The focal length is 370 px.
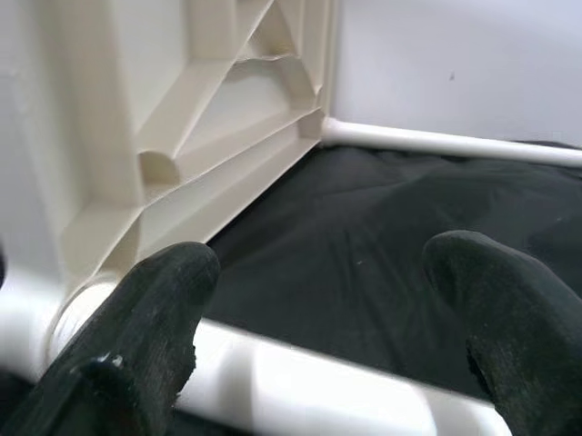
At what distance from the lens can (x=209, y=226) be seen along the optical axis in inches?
12.53

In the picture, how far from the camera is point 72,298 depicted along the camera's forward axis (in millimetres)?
164

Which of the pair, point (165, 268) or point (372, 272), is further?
point (372, 272)

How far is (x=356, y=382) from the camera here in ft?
0.461

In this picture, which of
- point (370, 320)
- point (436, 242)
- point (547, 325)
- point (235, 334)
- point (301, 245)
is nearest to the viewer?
point (547, 325)

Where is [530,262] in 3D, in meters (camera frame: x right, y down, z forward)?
(0.048, 0.011, 0.072)

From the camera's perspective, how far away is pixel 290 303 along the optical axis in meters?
0.226

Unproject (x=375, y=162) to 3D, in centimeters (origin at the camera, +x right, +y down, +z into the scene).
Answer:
(13.1, -7.4, 56.6)

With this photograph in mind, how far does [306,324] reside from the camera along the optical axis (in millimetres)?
208

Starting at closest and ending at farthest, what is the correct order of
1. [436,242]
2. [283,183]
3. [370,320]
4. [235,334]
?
[436,242] < [235,334] < [370,320] < [283,183]

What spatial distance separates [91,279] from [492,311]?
16.4cm

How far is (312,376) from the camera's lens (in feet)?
0.462

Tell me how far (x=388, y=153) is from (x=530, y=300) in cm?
56.8

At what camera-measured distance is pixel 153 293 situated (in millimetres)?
69

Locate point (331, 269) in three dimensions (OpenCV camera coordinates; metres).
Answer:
(0.030, 0.043, 0.266)

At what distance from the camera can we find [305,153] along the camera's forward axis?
57.9 cm

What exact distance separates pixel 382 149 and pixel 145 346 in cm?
59.3

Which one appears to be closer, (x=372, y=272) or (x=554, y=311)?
(x=554, y=311)

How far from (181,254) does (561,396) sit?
74 mm

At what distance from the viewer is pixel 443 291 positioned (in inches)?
3.72

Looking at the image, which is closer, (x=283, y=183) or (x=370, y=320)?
(x=370, y=320)

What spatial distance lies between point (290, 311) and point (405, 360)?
0.069 meters

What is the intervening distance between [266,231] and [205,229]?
0.053 metres
